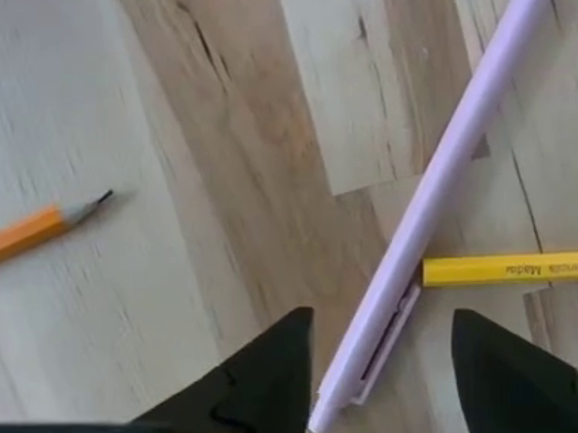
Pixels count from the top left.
Were the pink pen at column 382, row 314 exchanged with an item placed at the very middle of the picture, in which direction, left or right, would the item be carried?
Answer:
Right
If the gripper were directly over the pink pen at column 382, row 314 but should be over the orange pencil at column 56, row 220, which way should it shift to correct the error, left or right?
Answer:
Left
Would packing the orange pencil at column 56, row 220 away shrink the tally of items left of the gripper in the camera's view?
Answer:
Yes
Scanning upward from the bottom edge of the image, which of the pink pen at column 382, row 314 or the orange pencil at column 56, row 220 do you hit first?
Answer:
The pink pen
